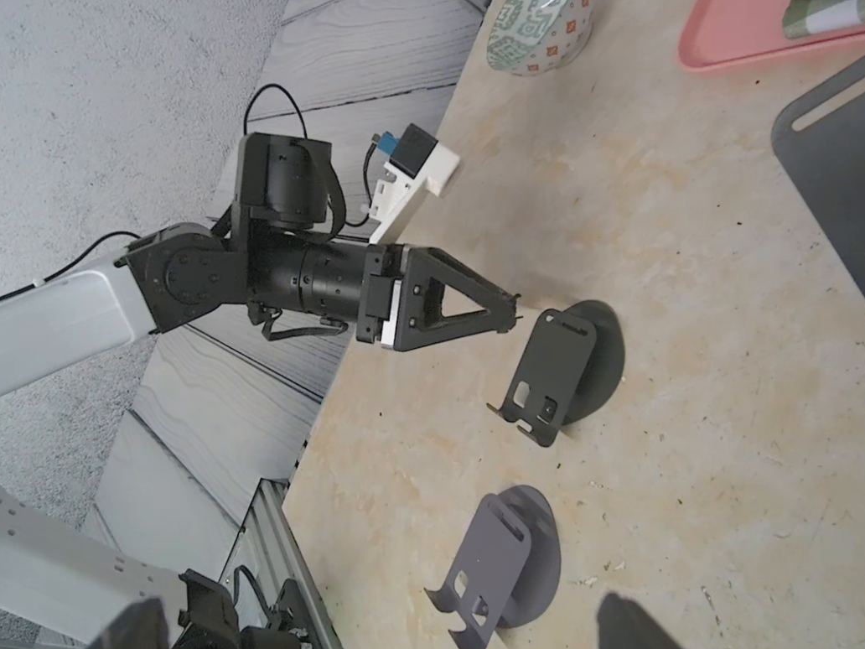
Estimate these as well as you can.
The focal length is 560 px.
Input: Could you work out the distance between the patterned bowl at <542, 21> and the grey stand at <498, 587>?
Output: ~16.5 inches.
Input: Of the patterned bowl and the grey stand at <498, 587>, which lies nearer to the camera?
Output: The grey stand.
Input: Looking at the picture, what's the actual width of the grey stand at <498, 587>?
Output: ~2.7 inches.
